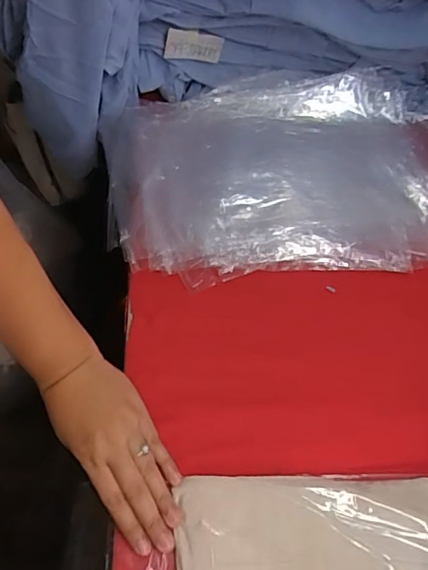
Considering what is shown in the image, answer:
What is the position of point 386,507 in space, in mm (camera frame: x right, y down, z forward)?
(148, 190, 436)

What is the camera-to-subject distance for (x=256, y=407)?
494 millimetres

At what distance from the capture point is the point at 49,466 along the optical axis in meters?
1.230

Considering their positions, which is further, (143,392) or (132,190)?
(132,190)

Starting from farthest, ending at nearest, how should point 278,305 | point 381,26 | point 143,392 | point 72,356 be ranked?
1. point 381,26
2. point 278,305
3. point 143,392
4. point 72,356

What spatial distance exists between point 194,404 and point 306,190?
0.301m

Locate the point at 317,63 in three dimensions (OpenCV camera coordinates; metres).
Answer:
(0.141, -0.304, 0.669)

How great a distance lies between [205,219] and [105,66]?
0.722 feet

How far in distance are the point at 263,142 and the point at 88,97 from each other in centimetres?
23.3

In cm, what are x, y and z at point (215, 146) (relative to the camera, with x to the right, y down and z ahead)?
(0.1, -18.2, 63.7)

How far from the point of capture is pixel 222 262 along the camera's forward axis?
54.9 centimetres

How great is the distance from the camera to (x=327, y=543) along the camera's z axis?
42.1 centimetres

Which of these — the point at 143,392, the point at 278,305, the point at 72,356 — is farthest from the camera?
the point at 278,305

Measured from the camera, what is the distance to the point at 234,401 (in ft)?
1.623

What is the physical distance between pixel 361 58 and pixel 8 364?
808 mm

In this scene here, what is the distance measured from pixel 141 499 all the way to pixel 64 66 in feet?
1.579

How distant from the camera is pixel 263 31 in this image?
61.3 cm

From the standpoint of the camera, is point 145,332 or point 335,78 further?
point 335,78

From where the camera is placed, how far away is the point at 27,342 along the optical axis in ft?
1.398

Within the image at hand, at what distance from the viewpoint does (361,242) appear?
579mm

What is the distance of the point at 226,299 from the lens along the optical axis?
540 mm

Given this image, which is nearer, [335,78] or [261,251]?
[261,251]

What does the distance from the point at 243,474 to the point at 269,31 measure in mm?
520
